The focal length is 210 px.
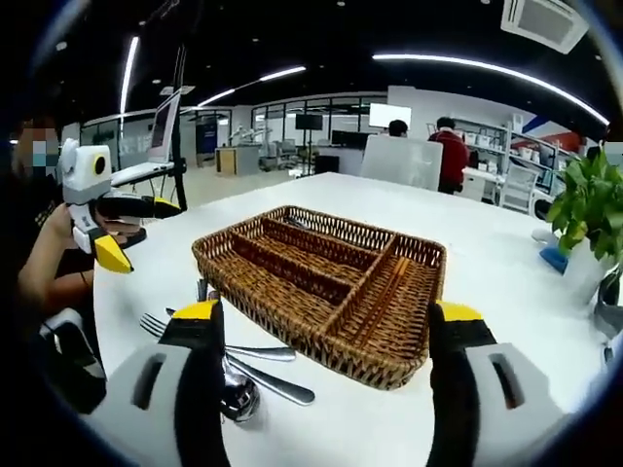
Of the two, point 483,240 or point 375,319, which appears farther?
point 483,240

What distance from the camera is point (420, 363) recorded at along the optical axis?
0.121 metres

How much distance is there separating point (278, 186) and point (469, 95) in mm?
4851

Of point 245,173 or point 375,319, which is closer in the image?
point 375,319

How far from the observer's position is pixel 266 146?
16.462ft

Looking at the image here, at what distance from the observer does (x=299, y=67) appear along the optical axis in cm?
354.1

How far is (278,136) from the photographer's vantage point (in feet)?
17.315

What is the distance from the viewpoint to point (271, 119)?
5.243 meters

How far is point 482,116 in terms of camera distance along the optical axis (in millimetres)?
2987

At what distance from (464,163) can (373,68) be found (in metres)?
3.187

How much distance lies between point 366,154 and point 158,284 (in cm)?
112.8

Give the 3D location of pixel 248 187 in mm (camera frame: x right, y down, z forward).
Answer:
(-1359, -561, 3610)

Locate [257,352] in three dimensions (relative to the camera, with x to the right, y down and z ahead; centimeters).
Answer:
(-7.0, 14.5, 17.8)

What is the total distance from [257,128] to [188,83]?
8.077ft

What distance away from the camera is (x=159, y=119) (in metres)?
0.544

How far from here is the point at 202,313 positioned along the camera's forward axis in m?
0.085

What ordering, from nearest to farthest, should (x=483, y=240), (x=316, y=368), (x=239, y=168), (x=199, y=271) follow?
(x=316, y=368) → (x=199, y=271) → (x=483, y=240) → (x=239, y=168)

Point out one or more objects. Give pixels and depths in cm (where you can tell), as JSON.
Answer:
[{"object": "basket", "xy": [292, 316]}, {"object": "stand", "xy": [180, 165], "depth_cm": 64.5}, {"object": "fork", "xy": [156, 324]}]
